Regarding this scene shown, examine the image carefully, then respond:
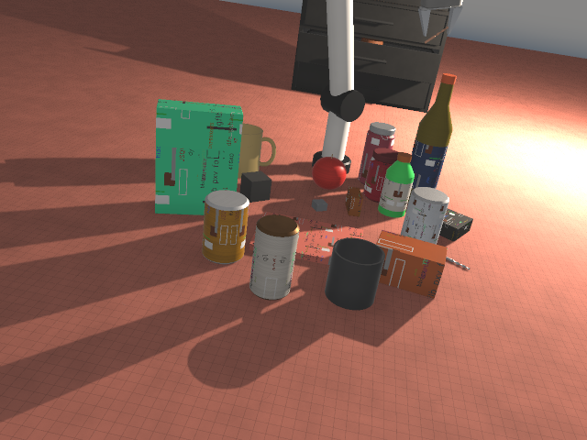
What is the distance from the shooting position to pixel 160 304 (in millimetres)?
758

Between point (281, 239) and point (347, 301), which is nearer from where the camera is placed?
point (281, 239)

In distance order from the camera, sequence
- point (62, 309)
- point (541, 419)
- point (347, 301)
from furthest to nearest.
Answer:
point (347, 301), point (62, 309), point (541, 419)

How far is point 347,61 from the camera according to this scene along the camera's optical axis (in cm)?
118.4

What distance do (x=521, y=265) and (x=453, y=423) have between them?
0.491 metres

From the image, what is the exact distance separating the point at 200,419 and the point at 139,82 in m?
1.555

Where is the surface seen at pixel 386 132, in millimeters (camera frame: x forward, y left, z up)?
(1212, -221, 208)

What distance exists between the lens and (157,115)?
91.6 cm

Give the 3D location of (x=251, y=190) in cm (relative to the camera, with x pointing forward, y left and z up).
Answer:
(109.4, 8.9, 6.4)

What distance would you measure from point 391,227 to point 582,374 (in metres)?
0.456

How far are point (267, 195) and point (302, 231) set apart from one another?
16.6cm

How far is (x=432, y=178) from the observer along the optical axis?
117.9 centimetres

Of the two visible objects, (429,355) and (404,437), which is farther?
(429,355)

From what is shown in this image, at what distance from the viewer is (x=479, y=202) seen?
1.285 meters

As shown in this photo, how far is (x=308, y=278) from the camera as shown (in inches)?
34.42

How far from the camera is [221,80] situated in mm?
2089

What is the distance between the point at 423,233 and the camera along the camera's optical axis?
3.261ft
